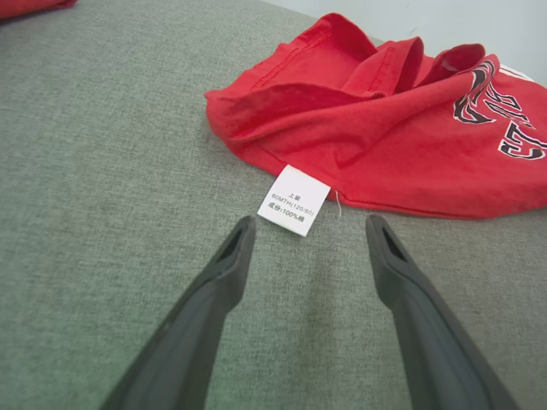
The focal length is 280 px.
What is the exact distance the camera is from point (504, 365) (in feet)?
0.41

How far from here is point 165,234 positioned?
0.12 metres

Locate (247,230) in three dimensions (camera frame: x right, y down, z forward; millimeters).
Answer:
(-9, 9, 96)

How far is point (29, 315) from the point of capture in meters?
0.10

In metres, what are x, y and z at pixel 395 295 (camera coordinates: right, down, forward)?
(0.033, 0.025, 0.073)

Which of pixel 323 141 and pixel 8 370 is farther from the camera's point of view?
pixel 323 141

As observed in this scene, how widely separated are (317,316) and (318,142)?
0.274 feet

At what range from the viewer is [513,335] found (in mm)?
133

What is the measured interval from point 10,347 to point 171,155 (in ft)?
0.30

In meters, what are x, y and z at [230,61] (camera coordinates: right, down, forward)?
(-0.030, -0.100, 0.194)

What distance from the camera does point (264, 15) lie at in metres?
0.28

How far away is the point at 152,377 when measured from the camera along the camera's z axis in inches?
2.28

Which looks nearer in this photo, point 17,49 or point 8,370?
point 8,370

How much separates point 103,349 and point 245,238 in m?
0.07

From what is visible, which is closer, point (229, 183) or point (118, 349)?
point (118, 349)

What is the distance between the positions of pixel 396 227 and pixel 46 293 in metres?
0.15

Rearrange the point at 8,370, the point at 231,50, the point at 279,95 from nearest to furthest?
1. the point at 8,370
2. the point at 279,95
3. the point at 231,50

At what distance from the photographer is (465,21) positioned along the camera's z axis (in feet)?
1.62

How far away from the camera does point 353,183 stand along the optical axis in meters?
0.15

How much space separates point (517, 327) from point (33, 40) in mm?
318

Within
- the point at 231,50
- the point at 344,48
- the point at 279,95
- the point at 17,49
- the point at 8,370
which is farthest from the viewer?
the point at 344,48

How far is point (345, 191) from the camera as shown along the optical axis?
14.8 centimetres
